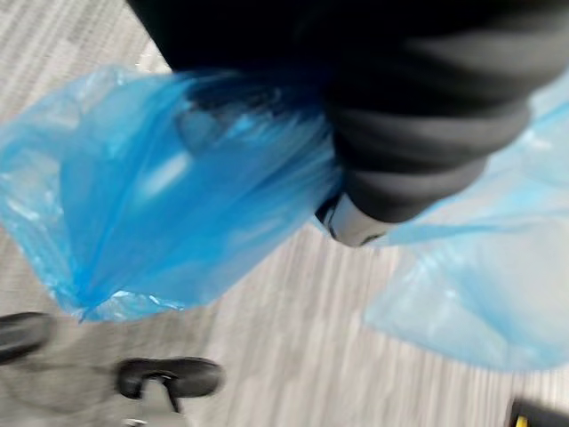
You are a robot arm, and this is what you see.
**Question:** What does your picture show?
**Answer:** It shows crinkled, translucent blue plastic and a black ribbed part above a grey floor.

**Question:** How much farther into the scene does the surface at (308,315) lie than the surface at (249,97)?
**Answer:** 681 millimeters

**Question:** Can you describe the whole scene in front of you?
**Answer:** Thin, see-through blue plastic, like that of a bag, hangs on both sides of a dark ribbed part at the top of the view. Below is a grey, streaky floor, with some dark rounded objects at the lower left and a black item with a bit of yellow at the lower right corner. The picture is rather blurry.

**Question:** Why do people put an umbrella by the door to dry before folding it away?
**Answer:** Because an umbrella stored wet can grow mould or start to smell.

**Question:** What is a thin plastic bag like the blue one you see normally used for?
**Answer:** It is normally used for holding or carrying things, or for collecting rubbish.

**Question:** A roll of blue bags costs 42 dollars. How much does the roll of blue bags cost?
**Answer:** 42 dollars

